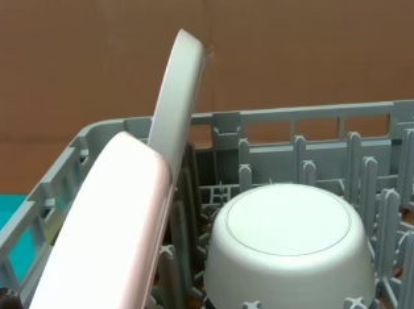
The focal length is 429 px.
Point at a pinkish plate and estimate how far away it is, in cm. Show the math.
Location: (90, 264)
Endpoints: (50, 258), (150, 290)
Apparent size = sqrt((150 - 50)^2 + (290 - 258)^2) = 105 px
True size: about 2.7 cm
Distance from the camera = focal length * true size / apparent size = 429 * 2.7 / 105 = 11.0 cm
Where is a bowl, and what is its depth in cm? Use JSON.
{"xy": [286, 249], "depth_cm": 25.2}
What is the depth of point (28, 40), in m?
0.64
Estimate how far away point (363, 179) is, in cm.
37.9
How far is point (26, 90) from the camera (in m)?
0.67
